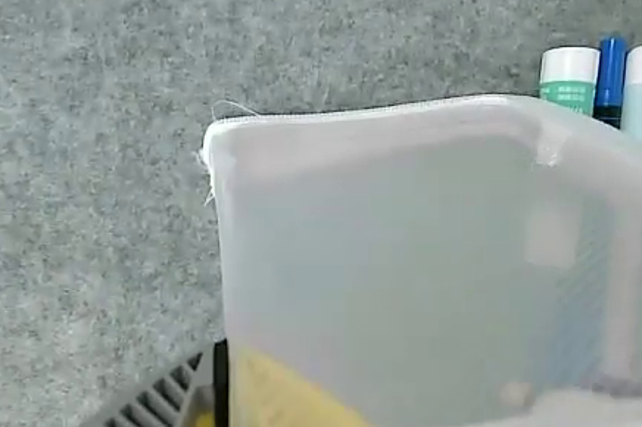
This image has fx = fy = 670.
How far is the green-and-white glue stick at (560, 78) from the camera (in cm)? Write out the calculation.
True span ≈ 2.0 cm
Opposite edges: (541, 76), (595, 82)
Span in pixels = √((595 − 541)² + (82 − 76)²) = 54 px
Distance from the camera = focal length × true span ÷ span in pixels = 670 × 2.0 ÷ 54 = 24.8 cm
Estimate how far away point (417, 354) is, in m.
0.189
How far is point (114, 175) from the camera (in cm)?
25.9
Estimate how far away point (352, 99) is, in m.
0.253
